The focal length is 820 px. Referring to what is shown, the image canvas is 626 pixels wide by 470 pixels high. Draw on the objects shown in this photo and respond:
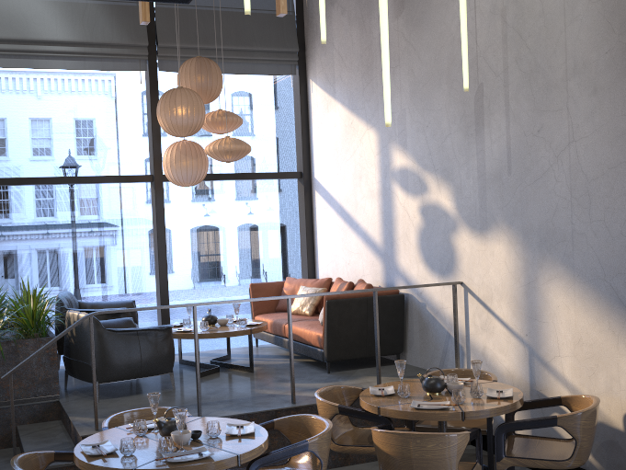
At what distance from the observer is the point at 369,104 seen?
27.5 feet

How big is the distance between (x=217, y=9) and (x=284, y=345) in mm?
3943

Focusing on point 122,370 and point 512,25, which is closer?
point 512,25

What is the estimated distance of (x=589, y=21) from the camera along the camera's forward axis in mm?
5494

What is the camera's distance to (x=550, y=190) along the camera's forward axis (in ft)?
19.4

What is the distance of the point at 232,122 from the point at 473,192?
9.09 feet

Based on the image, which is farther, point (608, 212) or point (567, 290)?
point (567, 290)

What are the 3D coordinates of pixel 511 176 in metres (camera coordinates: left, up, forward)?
(-1.53, 0.45, 6.33)

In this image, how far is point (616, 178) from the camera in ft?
17.5

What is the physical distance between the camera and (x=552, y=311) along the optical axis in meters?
5.97

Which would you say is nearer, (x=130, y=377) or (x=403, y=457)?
(x=403, y=457)

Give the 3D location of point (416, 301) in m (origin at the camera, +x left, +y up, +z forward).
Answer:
(-0.98, -0.63, 7.72)

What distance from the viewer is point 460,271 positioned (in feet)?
23.1

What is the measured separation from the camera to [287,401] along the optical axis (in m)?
6.49

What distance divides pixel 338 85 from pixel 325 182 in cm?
113

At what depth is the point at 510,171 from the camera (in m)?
6.33

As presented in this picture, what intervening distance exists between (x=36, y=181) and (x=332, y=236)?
3317 mm

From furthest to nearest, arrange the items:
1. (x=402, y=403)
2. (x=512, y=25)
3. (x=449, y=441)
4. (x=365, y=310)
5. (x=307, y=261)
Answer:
(x=307, y=261), (x=365, y=310), (x=512, y=25), (x=402, y=403), (x=449, y=441)

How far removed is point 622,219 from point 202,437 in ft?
9.79

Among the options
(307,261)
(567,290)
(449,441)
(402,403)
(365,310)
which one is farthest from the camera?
(307,261)

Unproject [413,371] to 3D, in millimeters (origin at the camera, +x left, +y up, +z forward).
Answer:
(-928, -1262, 7562)

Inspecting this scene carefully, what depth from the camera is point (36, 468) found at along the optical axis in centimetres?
454

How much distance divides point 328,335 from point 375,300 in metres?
1.01
